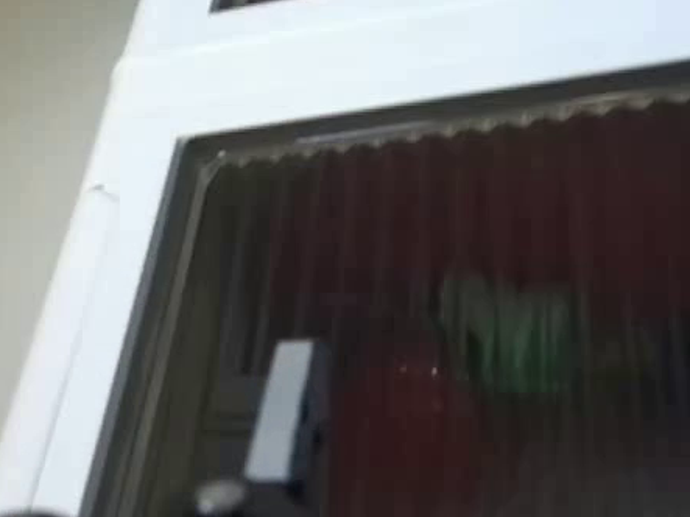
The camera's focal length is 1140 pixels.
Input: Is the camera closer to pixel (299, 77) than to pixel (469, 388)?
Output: No
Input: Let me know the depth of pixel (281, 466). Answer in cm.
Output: Approx. 12.6 centimeters
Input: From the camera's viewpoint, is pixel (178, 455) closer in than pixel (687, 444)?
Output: No
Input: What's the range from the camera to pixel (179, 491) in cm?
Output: Approx. 33.1 centimeters
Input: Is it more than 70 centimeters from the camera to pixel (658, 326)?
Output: No
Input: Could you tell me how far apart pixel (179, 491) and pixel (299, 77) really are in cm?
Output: Approx. 14.9 centimeters
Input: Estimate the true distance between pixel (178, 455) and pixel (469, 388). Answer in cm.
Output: Approx. 9.0 centimeters
